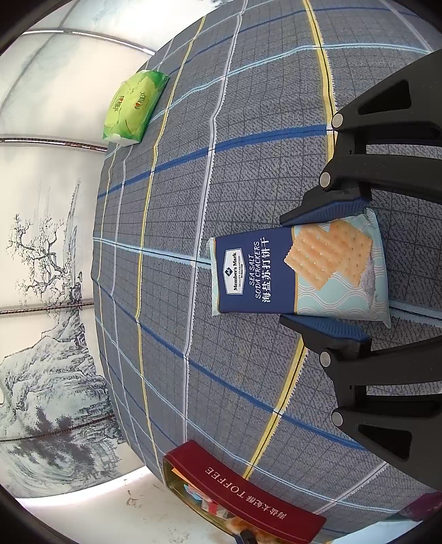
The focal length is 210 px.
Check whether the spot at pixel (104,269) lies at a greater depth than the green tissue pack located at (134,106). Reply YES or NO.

YES

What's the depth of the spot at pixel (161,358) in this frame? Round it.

The distance between the camera and the spot at pixel (161,358) comes out to 24 centimetres.

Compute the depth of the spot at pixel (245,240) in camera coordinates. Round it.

Seen from the camera, the spot at pixel (245,240) lies at a depth of 13 centimetres.

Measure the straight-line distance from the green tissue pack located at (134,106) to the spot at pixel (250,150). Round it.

From the green tissue pack located at (134,106) to the spot at pixel (250,150) it is 24 centimetres.

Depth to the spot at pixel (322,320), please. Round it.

From the viewpoint of this photo, the spot at pixel (322,320) is 10 centimetres away.

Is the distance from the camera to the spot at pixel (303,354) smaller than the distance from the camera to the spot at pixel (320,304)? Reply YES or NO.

NO

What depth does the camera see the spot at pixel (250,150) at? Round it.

In this image, the depth of the spot at pixel (250,150) is roughly 14 centimetres.

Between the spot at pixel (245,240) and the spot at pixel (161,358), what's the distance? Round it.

distance from the spot at pixel (245,240) to the spot at pixel (161,358) is roughly 20 centimetres

